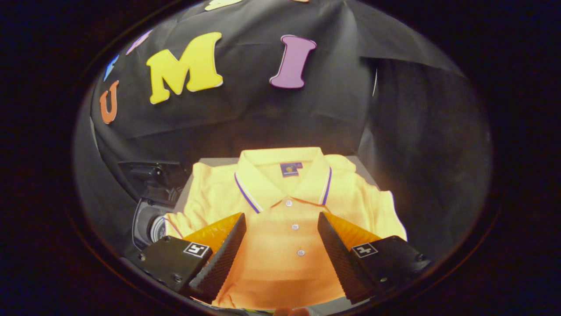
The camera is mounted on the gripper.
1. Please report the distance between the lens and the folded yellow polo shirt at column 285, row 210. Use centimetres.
20cm
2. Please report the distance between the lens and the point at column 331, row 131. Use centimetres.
65cm
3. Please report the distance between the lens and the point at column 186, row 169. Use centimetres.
33cm
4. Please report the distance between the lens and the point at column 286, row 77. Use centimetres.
48cm
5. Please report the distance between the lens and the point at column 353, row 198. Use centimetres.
21cm
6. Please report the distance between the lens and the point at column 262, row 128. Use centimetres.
63cm
